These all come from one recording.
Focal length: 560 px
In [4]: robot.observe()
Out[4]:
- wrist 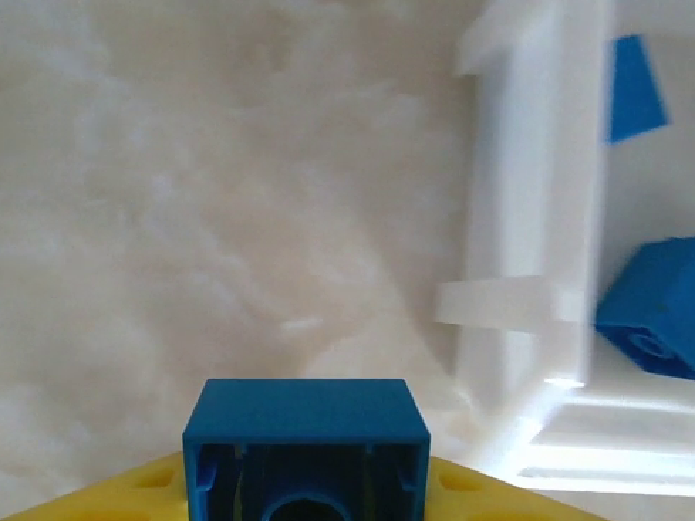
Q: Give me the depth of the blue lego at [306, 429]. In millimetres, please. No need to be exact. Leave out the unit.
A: 74
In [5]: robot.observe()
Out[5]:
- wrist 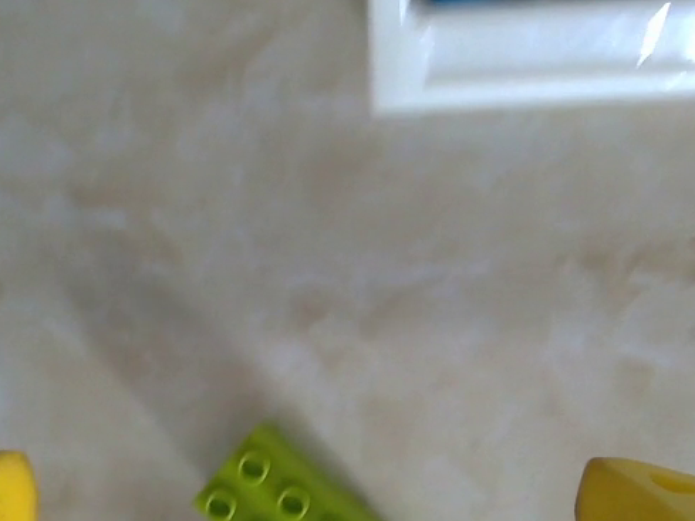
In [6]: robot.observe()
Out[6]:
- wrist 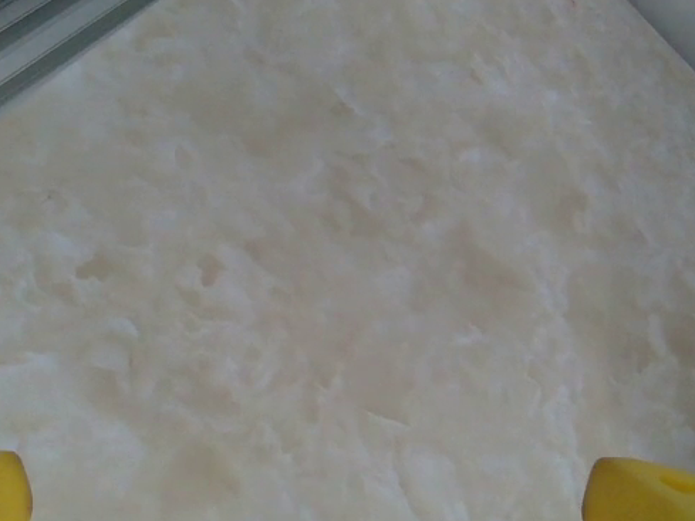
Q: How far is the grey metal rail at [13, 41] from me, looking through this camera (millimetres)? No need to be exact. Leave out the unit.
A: 242
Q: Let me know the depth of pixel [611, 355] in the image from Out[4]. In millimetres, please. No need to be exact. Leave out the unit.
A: 218
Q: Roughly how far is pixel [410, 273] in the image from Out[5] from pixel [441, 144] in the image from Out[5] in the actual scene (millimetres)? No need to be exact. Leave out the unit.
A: 46
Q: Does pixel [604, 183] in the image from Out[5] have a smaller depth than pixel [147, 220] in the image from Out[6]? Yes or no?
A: yes
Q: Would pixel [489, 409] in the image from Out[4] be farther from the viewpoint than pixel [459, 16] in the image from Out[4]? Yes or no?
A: no
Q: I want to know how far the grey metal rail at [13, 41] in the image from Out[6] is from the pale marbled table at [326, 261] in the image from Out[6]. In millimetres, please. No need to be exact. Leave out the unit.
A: 174
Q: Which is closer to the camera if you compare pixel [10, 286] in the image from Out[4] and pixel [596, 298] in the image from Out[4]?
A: pixel [10, 286] in the image from Out[4]
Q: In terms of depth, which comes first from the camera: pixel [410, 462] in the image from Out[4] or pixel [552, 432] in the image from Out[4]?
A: pixel [410, 462] in the image from Out[4]
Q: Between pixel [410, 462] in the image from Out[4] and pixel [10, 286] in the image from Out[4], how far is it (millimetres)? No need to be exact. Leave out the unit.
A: 162
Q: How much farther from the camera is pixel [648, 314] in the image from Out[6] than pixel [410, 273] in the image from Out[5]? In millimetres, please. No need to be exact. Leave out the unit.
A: 158
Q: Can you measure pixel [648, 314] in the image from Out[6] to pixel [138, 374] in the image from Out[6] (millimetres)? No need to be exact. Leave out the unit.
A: 298
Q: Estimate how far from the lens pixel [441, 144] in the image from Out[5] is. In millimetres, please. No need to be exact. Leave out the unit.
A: 197
